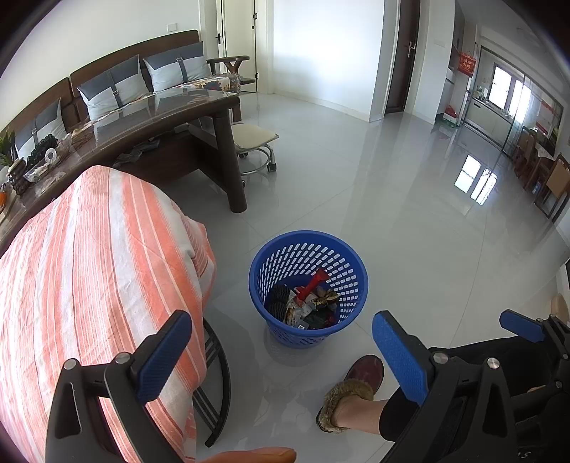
Operator: What's the distance to the glossy white tiled floor near (410, 221) from the camera position in inches?
Robot: It's roughly 36.4 inches from the lens.
Operator: How far away from the viewer does the cream-cushioned wheeled stool near (253, 137) sit in inches?
Robot: The depth is 36.4 inches.
Operator: Calculate the distance from the red wrapper near (314, 283) to the black metal-framed chair near (226, 384). (Unit: inches)
Robot: Estimated: 14.8 inches.
Operator: From the glossy white tiled floor near (410, 221), how far is the round blue perforated plastic wastebasket near (347, 264) in inches?
Robot: roughly 25.4 inches
Operator: How much more distant than the maroon fur-trimmed slipper near (351, 386) is the red wrapper near (314, 283) in inches?
Robot: Approximately 6.5 inches.
Operator: Distance of the round blue perforated plastic wastebasket near (347, 264) from the lens in inches?
Robot: 20.1 inches.
Operator: Is the spot at (310, 112) nearer the camera than the spot at (281, 248), or is it the reverse?
Robot: I'd say the spot at (281, 248).
